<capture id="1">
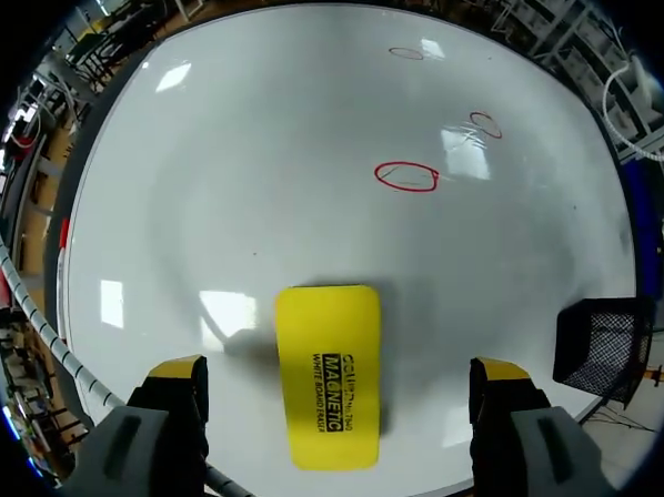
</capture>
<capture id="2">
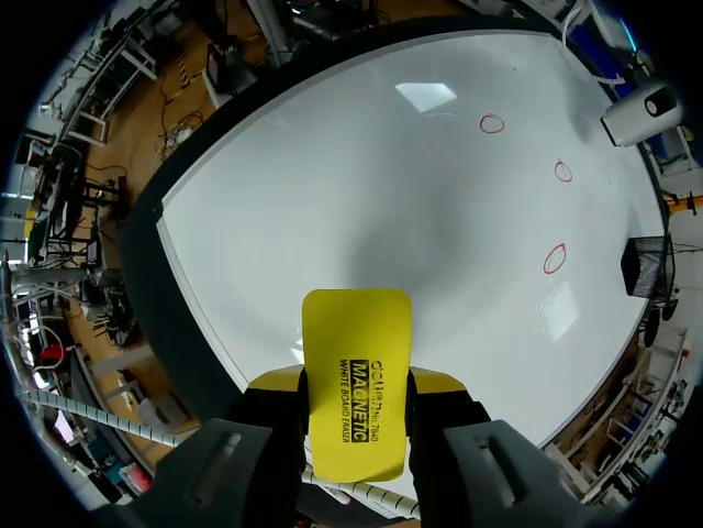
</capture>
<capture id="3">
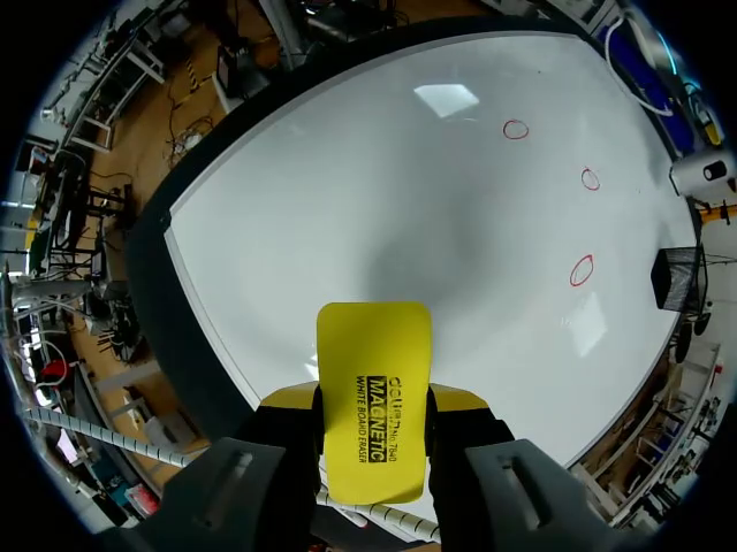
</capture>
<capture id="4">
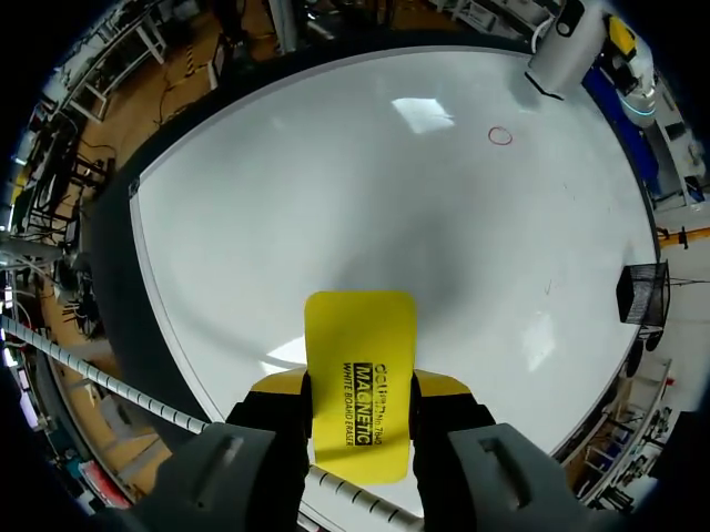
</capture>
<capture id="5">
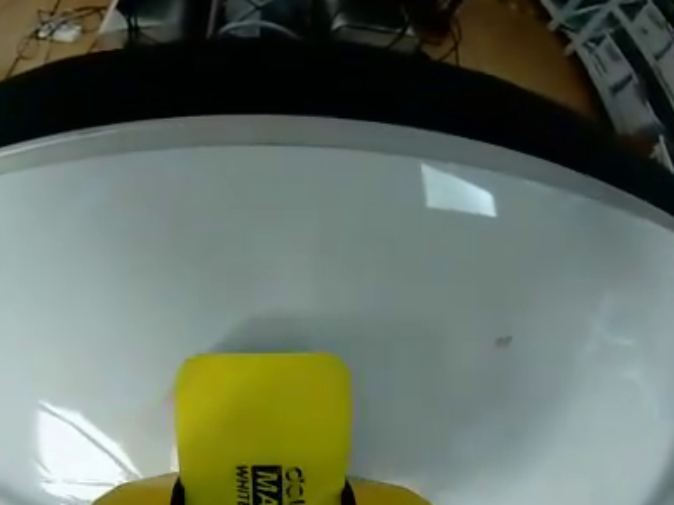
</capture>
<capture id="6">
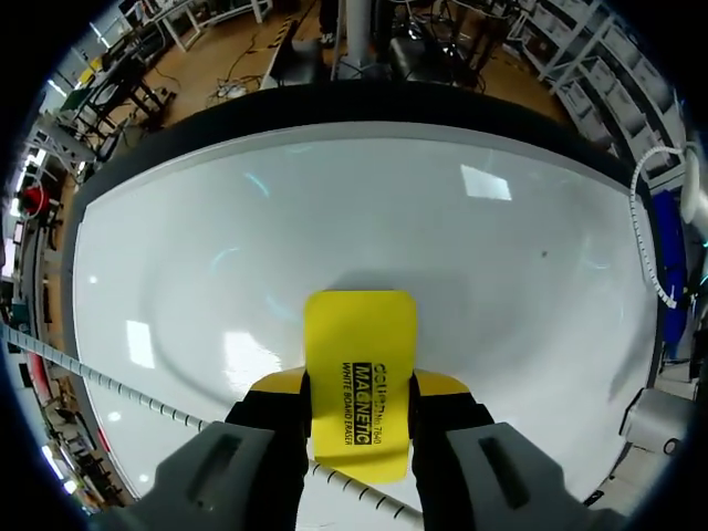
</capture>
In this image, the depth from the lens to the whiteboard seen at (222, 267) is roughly 12.6 cm.
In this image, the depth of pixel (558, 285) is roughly 12.7 cm.
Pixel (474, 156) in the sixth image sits 13.6 cm from the camera.
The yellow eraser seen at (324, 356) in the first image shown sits 10.0 cm from the camera.
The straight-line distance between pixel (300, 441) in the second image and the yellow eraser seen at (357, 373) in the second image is 3.7 cm.
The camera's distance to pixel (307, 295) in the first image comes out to 10.6 cm.
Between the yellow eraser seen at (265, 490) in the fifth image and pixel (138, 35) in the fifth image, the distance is 98.3 cm.
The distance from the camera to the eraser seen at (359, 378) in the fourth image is 9.2 cm.
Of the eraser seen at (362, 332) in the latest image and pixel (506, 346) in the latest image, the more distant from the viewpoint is pixel (506, 346) in the latest image.
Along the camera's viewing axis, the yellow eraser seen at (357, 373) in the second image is 8.8 cm out.
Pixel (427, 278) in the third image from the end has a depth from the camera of 17.0 cm.
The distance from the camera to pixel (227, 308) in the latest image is 12.3 cm.
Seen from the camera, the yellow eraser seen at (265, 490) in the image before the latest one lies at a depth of 8.0 cm.
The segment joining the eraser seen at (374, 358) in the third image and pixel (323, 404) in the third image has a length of 2.9 cm.
